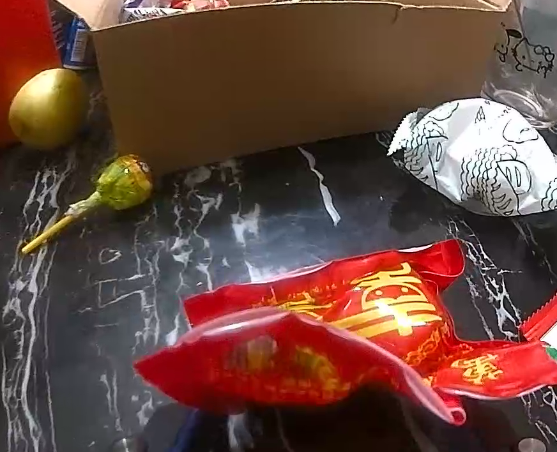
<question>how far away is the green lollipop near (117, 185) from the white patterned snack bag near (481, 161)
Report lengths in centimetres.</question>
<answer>17.1 centimetres.</answer>
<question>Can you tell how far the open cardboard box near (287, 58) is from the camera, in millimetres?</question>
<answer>178 millimetres.</answer>
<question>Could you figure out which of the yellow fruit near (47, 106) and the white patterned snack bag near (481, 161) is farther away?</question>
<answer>The yellow fruit.</answer>
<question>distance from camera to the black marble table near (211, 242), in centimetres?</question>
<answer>17.3 centimetres.</answer>
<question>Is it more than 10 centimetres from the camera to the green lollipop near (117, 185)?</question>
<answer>Yes.</answer>
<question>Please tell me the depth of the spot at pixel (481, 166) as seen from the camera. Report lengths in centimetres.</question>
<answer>16.3 centimetres.</answer>
